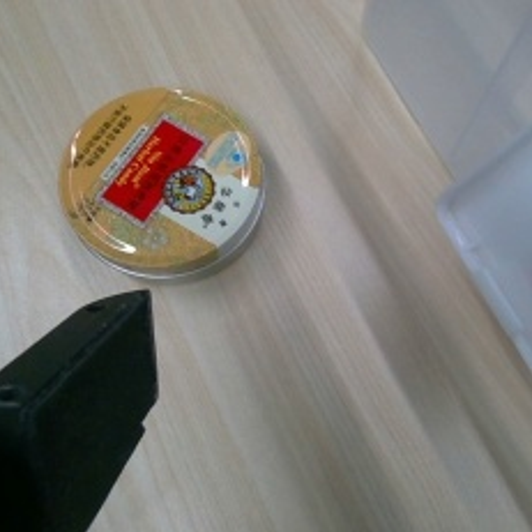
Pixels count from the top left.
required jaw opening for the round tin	6.8 cm
